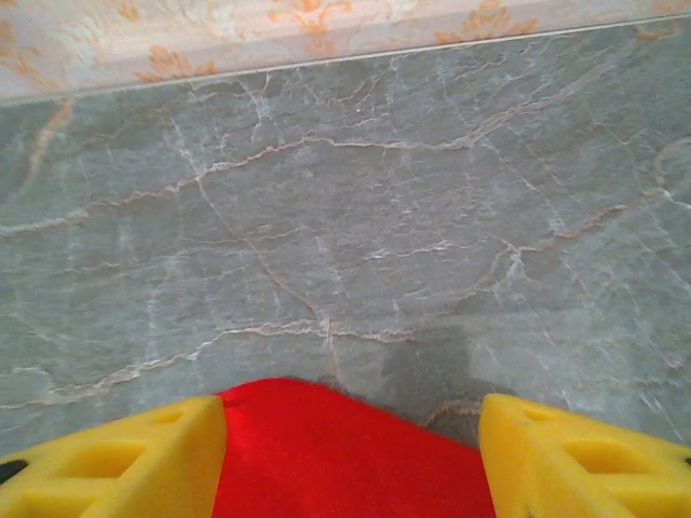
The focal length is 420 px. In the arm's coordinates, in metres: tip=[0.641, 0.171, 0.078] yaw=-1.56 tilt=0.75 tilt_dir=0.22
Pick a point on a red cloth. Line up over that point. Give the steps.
Red cloth: pixel (313, 453)
Where the gripper would land: (378, 400)
Gap right in the image ≈ -0.020 m
Gap up in the image ≈ -0.016 m
Image right, in the arm's axes = (cos(yaw), sin(yaw)) = (cos(-1.56), sin(-1.56)) = (0.011, -1.000)
Image up, in the arm's axes = (-sin(yaw), cos(yaw)) = (1.000, 0.011)
Move = gap right · image right + gap up · image up = -0.020 · (0.011, -1.000) + (-0.016) · (1.000, 0.011) = (-0.016, 0.020) m
Target = tip + move = (0.641, 0.171) + (-0.016, 0.020) = (0.625, 0.191) m
Length of the move = √((-0.016)² + 0.020²) = 0.026 m
Already lined up (within 0.02 m)? 0.026 ≥ 0.02, so no
